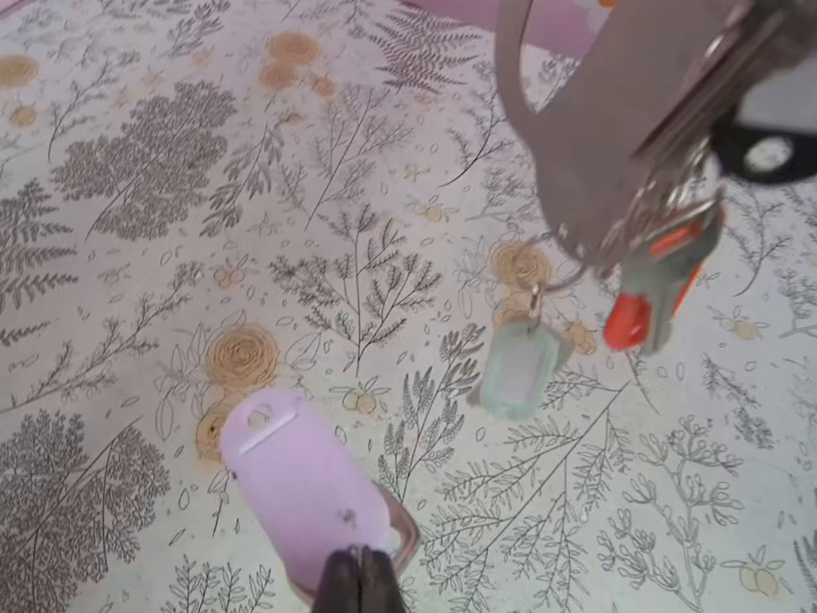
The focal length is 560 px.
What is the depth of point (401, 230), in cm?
37.0
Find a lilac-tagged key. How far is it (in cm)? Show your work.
Location: (314, 500)
Edges: (252, 511), (350, 455)
Size in pixels = √((350 - 252)² + (511 - 455)²) = 113 px
Actual size ≈ 2.2 cm
Distance from the camera = focal length · actual size / size in pixels = 560 · 2.2 / 113 = 10.9 cm
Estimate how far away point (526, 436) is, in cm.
29.4
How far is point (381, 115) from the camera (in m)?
0.437
